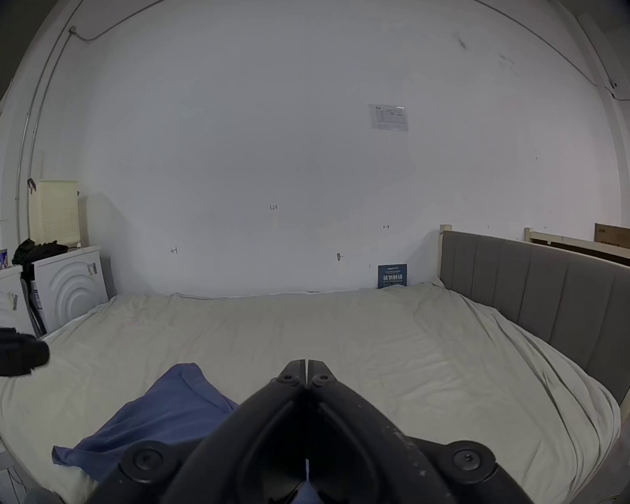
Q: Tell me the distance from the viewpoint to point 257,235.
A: 1.233 metres
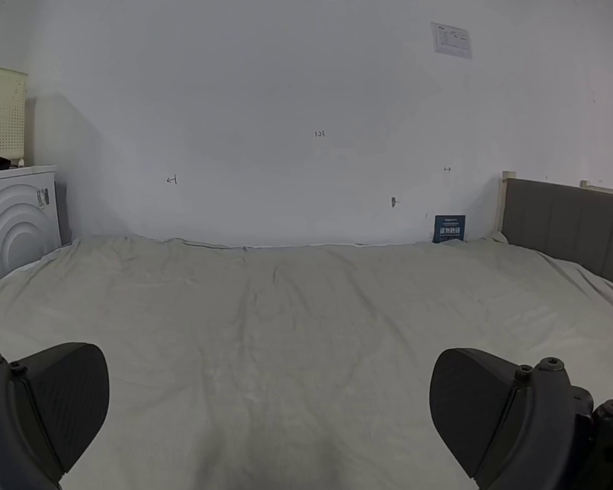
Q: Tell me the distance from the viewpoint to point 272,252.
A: 1.079 metres
